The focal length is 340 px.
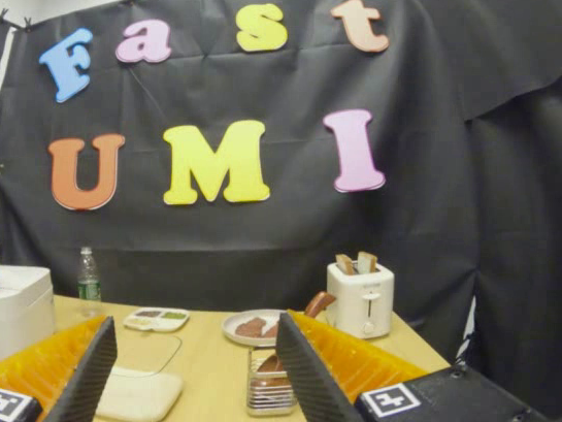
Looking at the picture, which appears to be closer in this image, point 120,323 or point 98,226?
point 120,323

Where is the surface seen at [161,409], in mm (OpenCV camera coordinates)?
(-148, 339, 388)

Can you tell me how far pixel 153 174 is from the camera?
41.46 inches

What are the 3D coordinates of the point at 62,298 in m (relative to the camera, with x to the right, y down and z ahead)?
(-0.703, 0.356, 0.898)

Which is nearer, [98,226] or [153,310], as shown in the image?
[153,310]

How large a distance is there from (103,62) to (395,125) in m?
1.130

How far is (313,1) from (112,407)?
1.566 metres

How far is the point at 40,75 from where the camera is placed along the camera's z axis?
39.23 inches

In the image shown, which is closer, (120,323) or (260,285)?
(120,323)

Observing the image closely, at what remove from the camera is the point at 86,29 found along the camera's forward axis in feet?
3.417

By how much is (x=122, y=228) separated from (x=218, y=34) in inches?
35.63

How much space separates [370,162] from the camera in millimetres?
1044

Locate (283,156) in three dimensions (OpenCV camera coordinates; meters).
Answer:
(0.011, -0.200, 1.077)

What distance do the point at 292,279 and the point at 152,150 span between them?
2.233ft

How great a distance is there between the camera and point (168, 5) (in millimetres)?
1075

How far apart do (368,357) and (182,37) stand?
132.4cm

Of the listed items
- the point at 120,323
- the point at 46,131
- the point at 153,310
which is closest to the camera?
the point at 120,323

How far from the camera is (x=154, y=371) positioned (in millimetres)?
517

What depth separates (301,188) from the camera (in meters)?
1.063

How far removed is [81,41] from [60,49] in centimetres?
10.8

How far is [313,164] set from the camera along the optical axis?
3.499ft

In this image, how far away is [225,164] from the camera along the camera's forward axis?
1.076 m

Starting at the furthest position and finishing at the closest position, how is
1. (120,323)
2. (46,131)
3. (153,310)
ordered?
(46,131) → (153,310) → (120,323)
